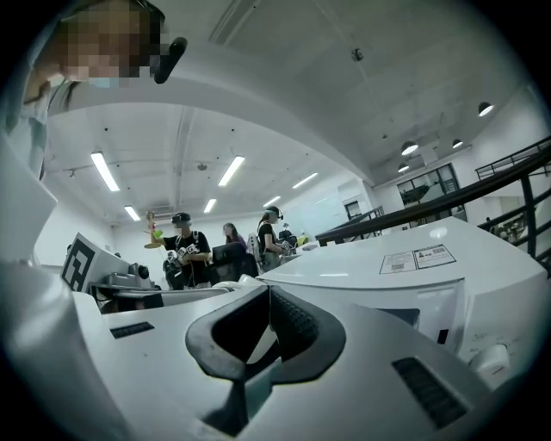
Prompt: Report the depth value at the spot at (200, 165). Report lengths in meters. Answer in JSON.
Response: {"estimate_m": 2.301}

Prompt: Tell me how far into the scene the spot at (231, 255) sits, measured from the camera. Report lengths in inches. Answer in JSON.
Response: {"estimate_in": 47.3}

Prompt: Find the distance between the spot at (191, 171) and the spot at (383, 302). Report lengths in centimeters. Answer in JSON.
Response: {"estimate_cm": 436.6}

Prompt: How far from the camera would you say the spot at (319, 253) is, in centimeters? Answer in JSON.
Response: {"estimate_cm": 37.1}

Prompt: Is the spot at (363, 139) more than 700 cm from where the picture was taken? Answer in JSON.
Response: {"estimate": false}

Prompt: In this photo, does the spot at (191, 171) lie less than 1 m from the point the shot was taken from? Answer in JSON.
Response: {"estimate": false}

